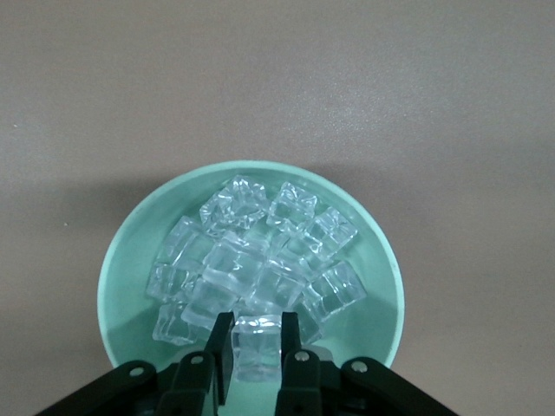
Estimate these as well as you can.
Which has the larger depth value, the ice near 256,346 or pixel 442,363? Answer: Pixel 442,363 is farther.
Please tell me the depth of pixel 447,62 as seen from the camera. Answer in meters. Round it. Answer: 0.18 m, roughly.
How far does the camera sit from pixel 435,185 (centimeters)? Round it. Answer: That's 19 cm.
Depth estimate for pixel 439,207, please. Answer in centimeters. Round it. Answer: Close to 19 cm.
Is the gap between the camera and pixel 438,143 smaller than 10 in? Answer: Yes.
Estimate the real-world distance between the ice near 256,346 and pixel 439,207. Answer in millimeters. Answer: I'd say 128 mm.
